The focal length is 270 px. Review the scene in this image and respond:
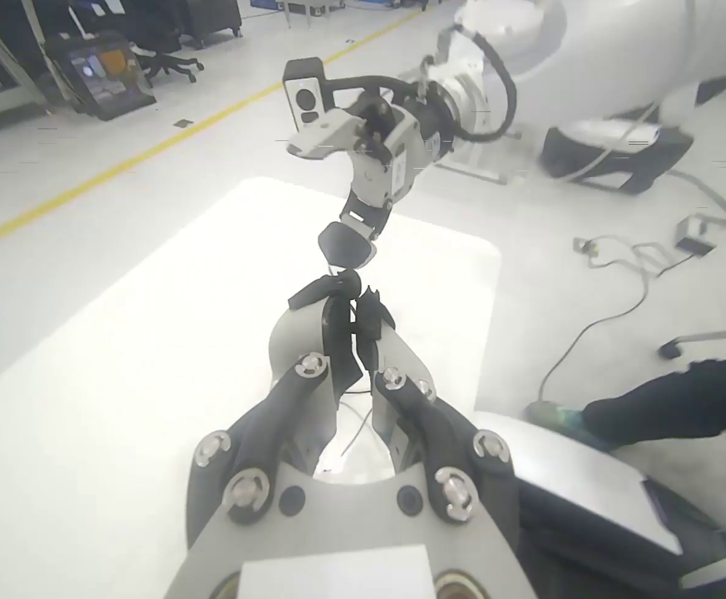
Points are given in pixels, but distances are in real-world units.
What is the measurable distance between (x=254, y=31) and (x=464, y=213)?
4.092 meters

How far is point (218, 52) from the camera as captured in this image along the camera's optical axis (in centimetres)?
312.3

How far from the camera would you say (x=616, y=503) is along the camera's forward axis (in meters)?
0.559

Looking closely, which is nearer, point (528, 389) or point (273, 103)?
point (528, 389)

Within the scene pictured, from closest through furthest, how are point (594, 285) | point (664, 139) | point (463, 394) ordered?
point (463, 394), point (594, 285), point (664, 139)

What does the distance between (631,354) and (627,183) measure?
1.238 meters

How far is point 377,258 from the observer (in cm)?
51.2

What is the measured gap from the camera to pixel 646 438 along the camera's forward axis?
743 millimetres

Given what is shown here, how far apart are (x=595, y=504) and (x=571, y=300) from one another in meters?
1.014

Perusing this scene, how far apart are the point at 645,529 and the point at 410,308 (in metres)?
0.639

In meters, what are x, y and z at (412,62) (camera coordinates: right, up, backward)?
(0.557, 2.674, -3.178)

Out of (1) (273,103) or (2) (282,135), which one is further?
(1) (273,103)

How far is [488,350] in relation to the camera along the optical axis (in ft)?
3.826

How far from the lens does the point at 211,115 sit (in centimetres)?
228.0

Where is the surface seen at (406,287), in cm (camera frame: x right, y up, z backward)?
(7.5, 2.1, -47.7)

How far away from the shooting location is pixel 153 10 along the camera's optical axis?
255.8 centimetres

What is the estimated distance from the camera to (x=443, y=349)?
1.344 feet

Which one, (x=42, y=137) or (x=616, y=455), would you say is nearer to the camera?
(x=616, y=455)

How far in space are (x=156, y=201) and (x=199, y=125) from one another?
95.1cm

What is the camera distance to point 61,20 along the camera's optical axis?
6.468 ft

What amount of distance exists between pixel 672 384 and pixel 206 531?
990mm

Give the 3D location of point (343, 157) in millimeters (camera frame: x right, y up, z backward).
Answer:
(-148, 1030, -2024)

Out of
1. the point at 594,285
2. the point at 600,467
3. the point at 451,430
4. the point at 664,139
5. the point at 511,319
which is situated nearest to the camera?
the point at 451,430
